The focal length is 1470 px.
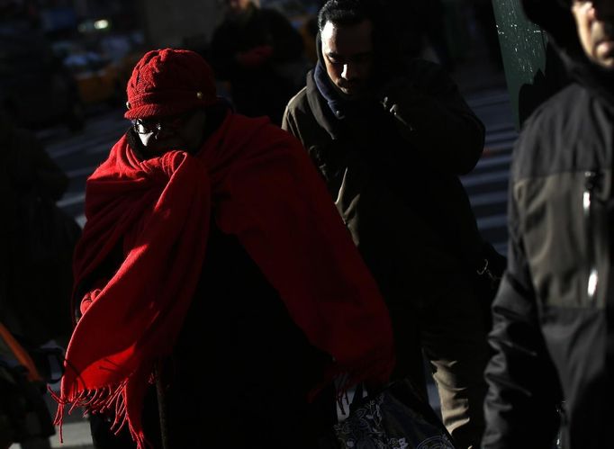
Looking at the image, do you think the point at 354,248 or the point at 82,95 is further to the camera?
the point at 82,95

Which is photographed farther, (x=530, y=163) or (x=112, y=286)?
(x=112, y=286)

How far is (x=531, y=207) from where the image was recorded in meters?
2.88

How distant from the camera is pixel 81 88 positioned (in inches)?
1226

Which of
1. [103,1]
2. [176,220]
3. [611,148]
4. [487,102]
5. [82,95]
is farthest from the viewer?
[103,1]

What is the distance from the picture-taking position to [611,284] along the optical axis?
2.71 meters

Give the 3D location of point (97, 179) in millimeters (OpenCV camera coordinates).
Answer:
(-670, -144, 4695)

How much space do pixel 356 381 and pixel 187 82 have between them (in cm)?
104

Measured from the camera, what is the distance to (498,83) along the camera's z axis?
69.2 feet

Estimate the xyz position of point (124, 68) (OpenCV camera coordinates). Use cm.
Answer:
(-404, -345, 3253)

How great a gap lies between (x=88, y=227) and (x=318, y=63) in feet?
3.37

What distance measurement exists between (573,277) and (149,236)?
1853 millimetres

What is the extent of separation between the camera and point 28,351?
15.0ft

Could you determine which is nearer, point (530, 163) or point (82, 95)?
point (530, 163)

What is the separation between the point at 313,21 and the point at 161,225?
1285 centimetres

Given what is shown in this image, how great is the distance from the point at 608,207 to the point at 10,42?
79.8 feet

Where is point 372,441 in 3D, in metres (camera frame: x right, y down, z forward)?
(0.19, 0.65, 4.37)

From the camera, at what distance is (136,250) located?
438 centimetres

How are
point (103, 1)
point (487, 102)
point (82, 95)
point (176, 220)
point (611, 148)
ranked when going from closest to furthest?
point (611, 148)
point (176, 220)
point (487, 102)
point (82, 95)
point (103, 1)

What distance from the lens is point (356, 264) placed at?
4488 millimetres

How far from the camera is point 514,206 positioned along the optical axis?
9.70 feet

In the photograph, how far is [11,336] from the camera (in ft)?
15.1

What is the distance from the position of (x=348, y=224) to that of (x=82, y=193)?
11946mm
